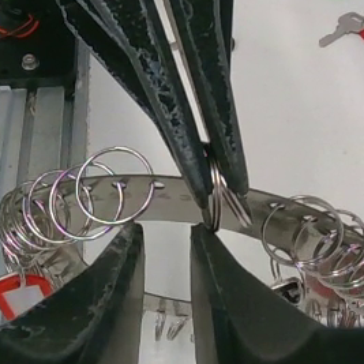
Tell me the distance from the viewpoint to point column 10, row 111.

40.1 cm

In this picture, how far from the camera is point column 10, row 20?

44.3 cm

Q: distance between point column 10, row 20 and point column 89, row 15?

33.2 cm

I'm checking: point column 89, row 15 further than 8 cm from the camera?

yes

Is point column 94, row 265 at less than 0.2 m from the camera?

yes

